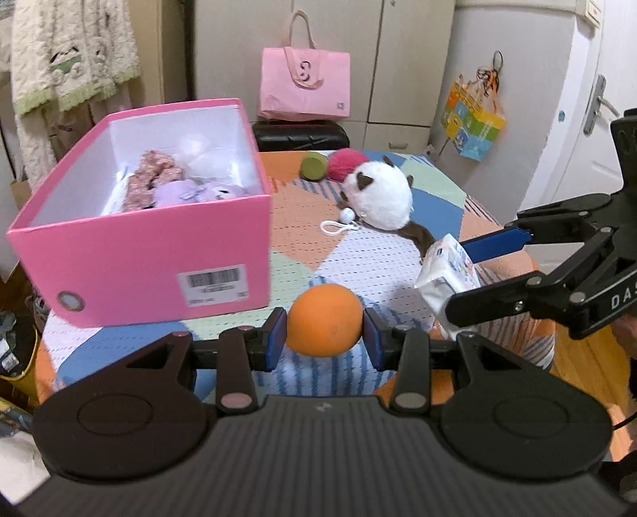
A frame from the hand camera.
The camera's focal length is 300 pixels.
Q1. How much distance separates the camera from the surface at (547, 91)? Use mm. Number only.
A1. 607

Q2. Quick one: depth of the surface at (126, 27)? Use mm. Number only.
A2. 661

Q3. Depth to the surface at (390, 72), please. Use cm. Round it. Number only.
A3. 106

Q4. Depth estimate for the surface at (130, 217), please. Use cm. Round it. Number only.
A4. 15

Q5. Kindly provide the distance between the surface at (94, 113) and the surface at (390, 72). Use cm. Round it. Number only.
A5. 121

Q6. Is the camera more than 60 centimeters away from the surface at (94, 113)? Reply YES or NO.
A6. YES

